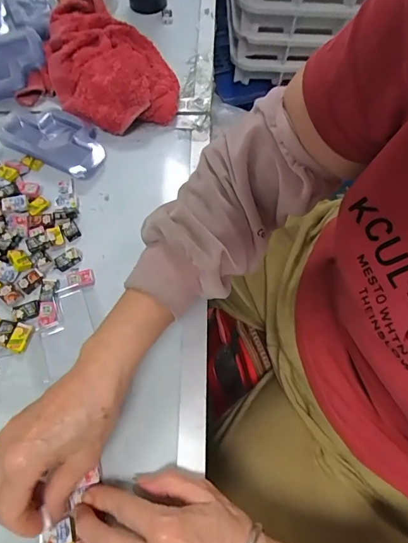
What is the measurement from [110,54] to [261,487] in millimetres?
554

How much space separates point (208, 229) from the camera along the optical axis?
32.0cm

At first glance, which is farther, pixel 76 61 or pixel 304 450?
pixel 76 61

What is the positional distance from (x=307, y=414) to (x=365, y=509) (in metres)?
0.093

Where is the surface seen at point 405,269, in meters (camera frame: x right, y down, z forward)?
(0.126, -0.001, 0.246)

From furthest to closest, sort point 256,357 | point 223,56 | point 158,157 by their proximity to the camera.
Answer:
1. point 223,56
2. point 256,357
3. point 158,157

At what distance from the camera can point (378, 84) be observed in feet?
0.707

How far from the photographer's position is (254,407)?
466mm

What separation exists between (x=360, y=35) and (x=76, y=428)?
12.15 inches

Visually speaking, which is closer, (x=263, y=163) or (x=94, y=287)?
(x=263, y=163)

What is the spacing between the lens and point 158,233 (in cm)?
32.4

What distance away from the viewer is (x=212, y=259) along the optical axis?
1.005ft

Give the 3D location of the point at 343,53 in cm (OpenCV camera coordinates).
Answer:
(8.4, -13.3, 23.2)

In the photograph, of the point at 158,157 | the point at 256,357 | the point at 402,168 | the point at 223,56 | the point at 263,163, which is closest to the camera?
the point at 402,168

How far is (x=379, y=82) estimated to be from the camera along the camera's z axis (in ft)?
0.705

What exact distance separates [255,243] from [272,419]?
208 millimetres

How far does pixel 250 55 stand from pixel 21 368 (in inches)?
29.59

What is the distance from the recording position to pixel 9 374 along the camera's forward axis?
0.371 meters

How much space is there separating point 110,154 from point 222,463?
1.289 ft

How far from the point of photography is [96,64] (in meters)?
0.494

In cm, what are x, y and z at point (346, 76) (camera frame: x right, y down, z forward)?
(8.5, -11.7, 22.9)

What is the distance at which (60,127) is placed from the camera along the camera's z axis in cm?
48.8

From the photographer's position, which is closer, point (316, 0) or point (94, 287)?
point (94, 287)
